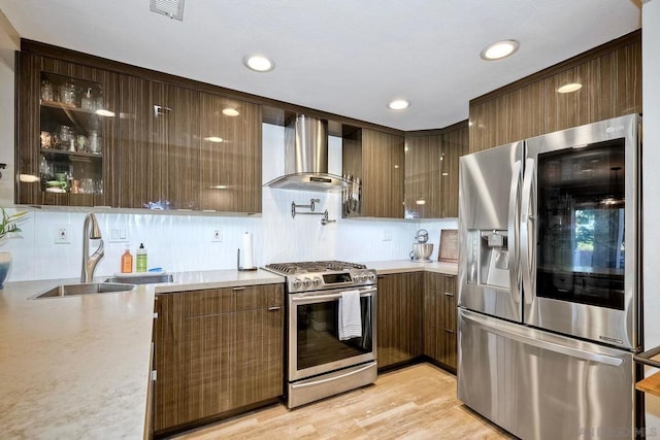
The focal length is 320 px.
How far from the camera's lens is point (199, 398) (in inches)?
77.2

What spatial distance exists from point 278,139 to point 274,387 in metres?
1.99

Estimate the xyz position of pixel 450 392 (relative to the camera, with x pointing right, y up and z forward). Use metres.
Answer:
(0.92, -1.32, 2.46)

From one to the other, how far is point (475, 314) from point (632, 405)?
0.81 metres

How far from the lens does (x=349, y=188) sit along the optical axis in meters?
2.98

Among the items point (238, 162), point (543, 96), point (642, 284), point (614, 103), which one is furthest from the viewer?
point (238, 162)

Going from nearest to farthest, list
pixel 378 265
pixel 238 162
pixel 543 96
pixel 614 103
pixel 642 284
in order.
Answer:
1. pixel 642 284
2. pixel 614 103
3. pixel 543 96
4. pixel 238 162
5. pixel 378 265

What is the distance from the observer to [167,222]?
2398mm

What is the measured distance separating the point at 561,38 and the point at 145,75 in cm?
243

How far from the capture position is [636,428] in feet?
4.71

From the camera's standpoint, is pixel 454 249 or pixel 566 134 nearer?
pixel 566 134

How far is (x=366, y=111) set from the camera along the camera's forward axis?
9.04ft

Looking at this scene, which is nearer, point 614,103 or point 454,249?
point 614,103

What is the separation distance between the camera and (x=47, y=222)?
2.05 meters

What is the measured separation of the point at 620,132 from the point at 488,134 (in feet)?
2.92

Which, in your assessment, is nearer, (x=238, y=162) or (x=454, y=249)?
(x=238, y=162)

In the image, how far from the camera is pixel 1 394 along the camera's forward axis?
65 centimetres

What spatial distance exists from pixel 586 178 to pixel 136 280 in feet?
9.02

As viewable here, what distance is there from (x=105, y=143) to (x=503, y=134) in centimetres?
258

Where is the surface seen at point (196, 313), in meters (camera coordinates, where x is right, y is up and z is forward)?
(-0.81, -0.57, 1.95)

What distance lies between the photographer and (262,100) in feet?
8.09

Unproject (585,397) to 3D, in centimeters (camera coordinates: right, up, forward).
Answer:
(125, -87, 157)

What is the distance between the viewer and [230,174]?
7.75 feet
